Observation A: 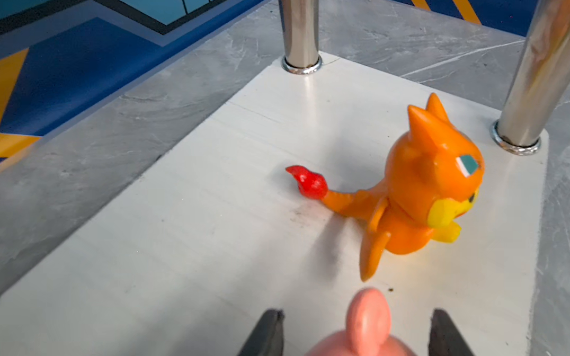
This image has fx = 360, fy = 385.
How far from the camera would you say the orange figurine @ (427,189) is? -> 12.7 cm
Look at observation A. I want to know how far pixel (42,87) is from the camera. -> 35.4 cm
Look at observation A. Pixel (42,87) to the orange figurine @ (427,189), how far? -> 35.5 cm
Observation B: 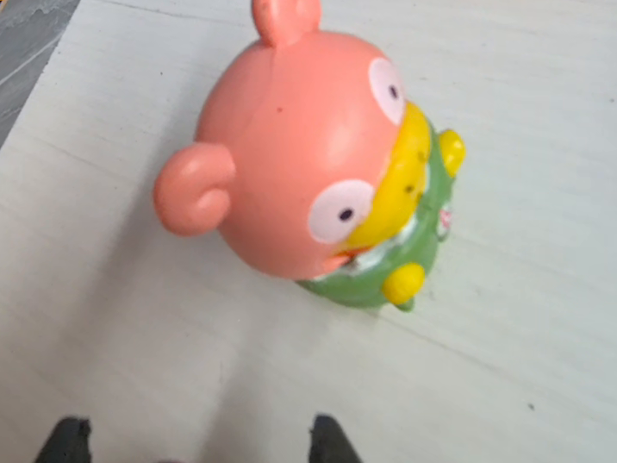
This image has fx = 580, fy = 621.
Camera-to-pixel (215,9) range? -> 17.8 cm
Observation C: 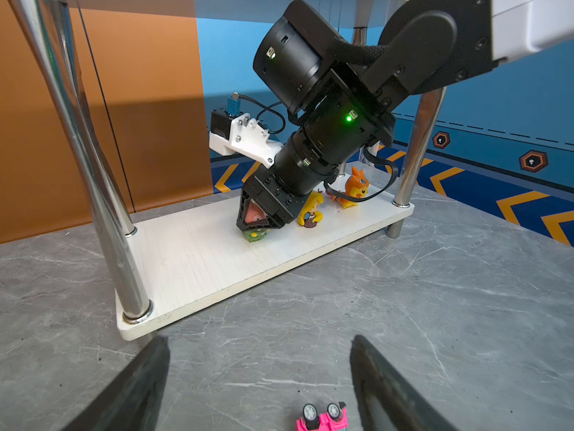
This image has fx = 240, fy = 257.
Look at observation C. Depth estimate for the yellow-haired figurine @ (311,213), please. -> 39.0 cm
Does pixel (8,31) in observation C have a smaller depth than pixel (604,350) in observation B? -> No
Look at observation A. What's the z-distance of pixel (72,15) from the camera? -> 34.6 cm
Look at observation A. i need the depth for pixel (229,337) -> 15.5 cm
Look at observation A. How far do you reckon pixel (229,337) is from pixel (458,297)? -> 9.5 cm
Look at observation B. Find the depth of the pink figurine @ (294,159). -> 8.8 cm
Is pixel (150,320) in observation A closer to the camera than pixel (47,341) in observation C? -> Yes
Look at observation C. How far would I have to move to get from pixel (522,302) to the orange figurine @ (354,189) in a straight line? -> 28.0 cm
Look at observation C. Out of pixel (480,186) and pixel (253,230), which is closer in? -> Pixel (253,230)
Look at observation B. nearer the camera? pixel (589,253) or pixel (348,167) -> Pixel (348,167)
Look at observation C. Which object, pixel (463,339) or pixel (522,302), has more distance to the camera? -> Pixel (522,302)
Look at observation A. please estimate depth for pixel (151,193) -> 20.4 cm
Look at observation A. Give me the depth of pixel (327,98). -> 24.0 cm
